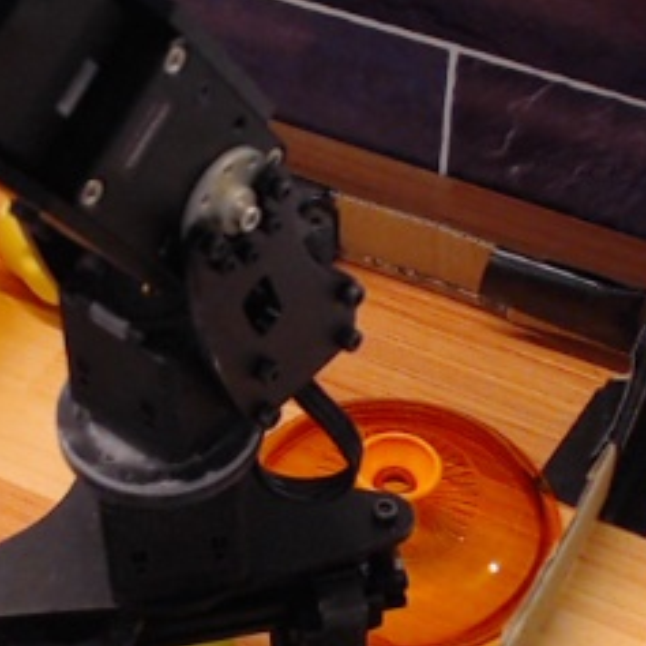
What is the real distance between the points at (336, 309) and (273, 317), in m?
0.020
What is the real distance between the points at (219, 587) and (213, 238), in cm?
11.0
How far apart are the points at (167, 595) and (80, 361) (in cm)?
6.3
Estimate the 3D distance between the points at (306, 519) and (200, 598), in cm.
3.0
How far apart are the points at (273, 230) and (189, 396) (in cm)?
3.7
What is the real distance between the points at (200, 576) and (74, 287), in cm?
7.6
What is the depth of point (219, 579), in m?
0.339
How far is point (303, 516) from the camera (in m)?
0.354
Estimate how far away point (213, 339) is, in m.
0.270
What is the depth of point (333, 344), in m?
0.308
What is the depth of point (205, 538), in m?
0.328
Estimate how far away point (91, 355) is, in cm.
29.6
